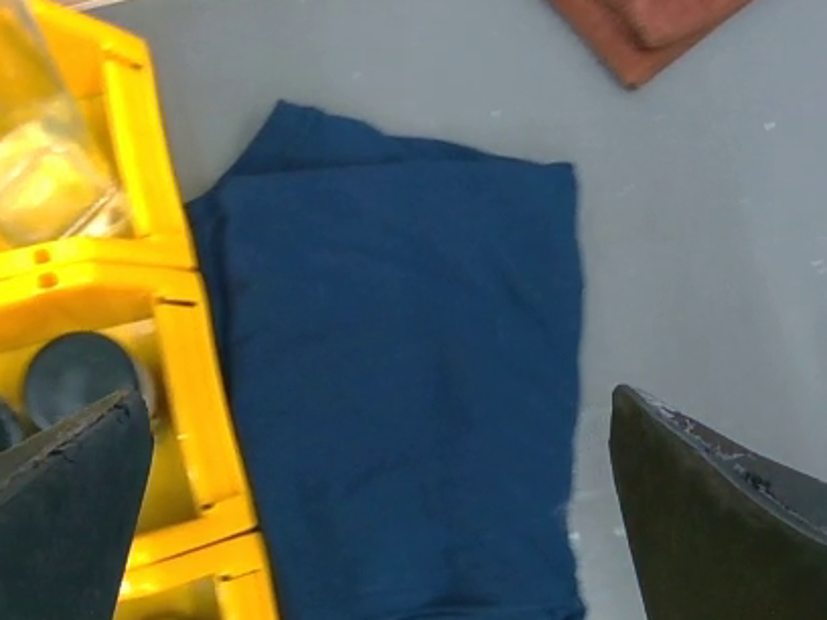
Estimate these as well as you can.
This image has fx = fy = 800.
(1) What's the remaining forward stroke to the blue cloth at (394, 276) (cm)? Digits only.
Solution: 17.3
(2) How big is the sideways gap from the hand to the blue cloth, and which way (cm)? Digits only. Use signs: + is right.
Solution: 0.8
